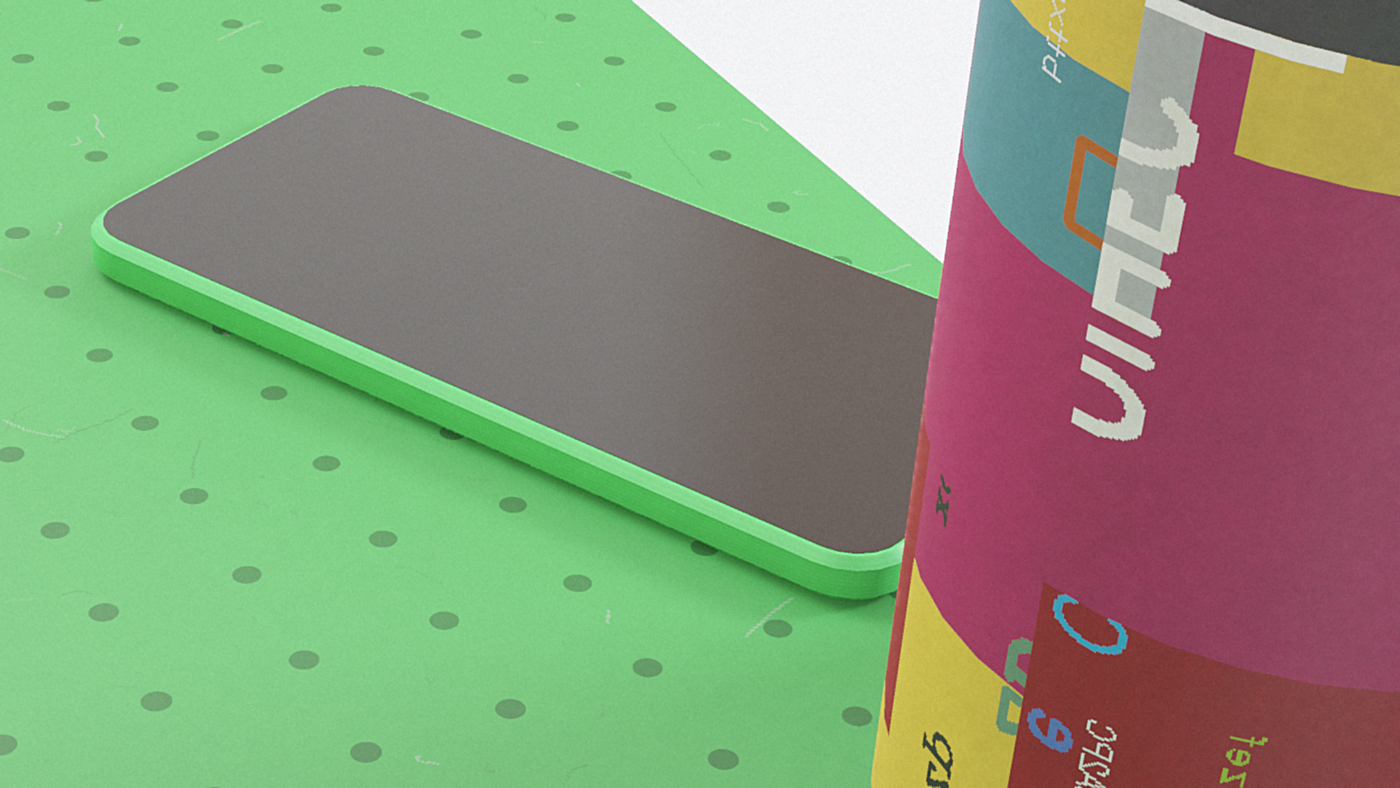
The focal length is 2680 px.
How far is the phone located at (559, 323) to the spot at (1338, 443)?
22.5 centimeters
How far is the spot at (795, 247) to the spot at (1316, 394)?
24.3 centimeters
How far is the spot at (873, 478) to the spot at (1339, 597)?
17.5 centimeters
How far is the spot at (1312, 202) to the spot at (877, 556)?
18.1 centimeters
